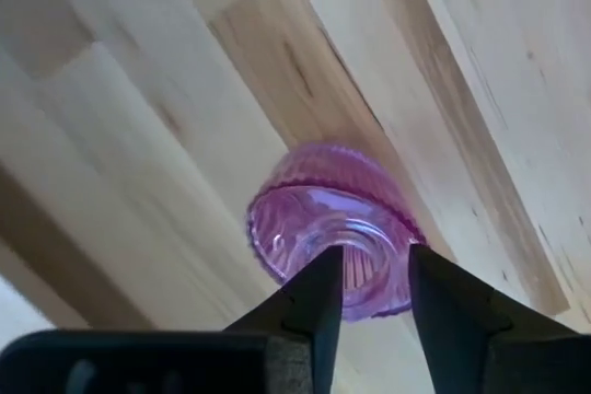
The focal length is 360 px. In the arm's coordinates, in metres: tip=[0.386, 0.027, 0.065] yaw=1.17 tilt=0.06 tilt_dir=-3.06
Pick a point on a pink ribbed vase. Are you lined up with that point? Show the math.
Pink ribbed vase: at (323, 219)
Spot straight below the gripper: (378, 244)
Offset right in the image ≈ -0.020 m
Offset up in the image ≈ 0.008 m
Image right, in the arm's axes = (cos(yaw), sin(yaw)) = (cos(1.17), sin(1.17)) = (0.390, 0.921)
Image up, in the arm's axes = (-sin(yaw), cos(yaw)) = (-0.921, 0.390)
Move = offset right · image right + offset up · image up = -0.020 · (0.390, 0.921) + 0.008 · (-0.921, 0.390) = (-0.015, -0.015) m
New position = tip + move = (0.386, 0.027) + (-0.015, -0.015) = (0.371, 0.012) m
Distance to move = √((-0.015)² + (-0.015)²) = 0.021 m
Lined up (within 0.02 m)? 0.021 ≥ 0.02, so no
